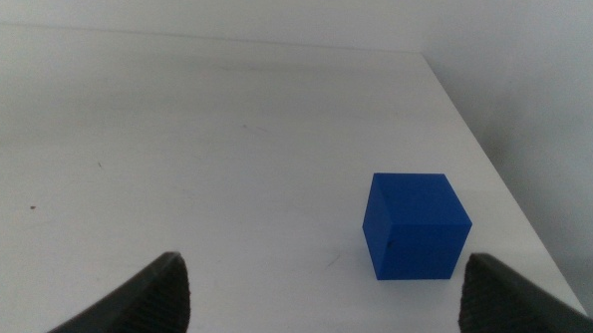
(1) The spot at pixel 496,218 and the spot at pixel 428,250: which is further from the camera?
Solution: The spot at pixel 496,218.
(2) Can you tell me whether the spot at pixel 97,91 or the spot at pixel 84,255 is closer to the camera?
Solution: The spot at pixel 84,255.
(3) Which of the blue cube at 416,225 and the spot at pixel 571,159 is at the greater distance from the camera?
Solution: The spot at pixel 571,159.
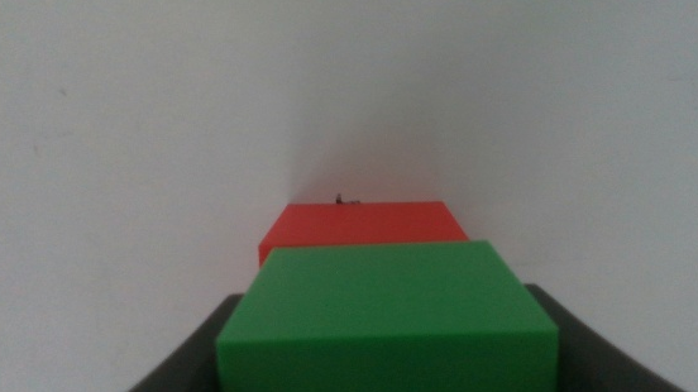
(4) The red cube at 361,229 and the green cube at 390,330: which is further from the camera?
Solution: The red cube.
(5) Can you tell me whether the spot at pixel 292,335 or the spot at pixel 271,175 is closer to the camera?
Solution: The spot at pixel 292,335.
